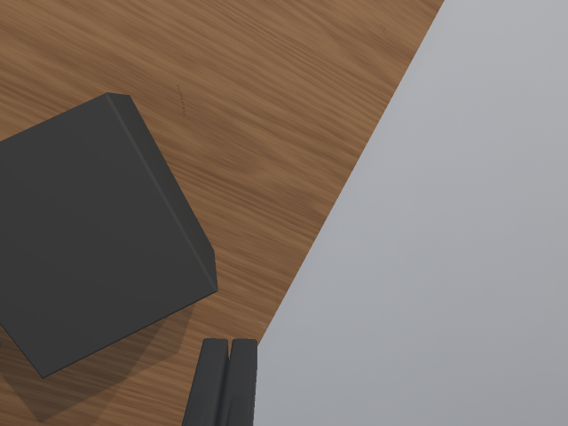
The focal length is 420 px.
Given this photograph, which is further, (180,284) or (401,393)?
(401,393)

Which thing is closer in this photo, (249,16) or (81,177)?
(81,177)

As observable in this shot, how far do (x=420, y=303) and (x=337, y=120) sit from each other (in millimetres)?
95

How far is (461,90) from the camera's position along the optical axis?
0.573 feet

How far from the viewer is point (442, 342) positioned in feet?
0.671

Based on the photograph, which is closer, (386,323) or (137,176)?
(137,176)

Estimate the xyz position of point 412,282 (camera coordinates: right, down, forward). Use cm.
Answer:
(5.9, 3.2, 19.3)

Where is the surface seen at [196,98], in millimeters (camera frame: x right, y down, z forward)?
(-32, -42, 153)

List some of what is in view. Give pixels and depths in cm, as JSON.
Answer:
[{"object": "box", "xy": [93, 234], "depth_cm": 11.9}]

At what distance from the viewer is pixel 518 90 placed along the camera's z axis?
180mm

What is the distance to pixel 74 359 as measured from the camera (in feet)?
0.416

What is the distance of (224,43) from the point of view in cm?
15.0

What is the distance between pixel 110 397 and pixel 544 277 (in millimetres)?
208

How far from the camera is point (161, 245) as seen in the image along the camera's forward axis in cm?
12.3

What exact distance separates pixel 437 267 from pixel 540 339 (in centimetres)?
7.6

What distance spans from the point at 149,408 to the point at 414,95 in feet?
0.565

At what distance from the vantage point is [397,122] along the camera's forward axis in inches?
6.80

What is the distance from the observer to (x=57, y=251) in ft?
0.388
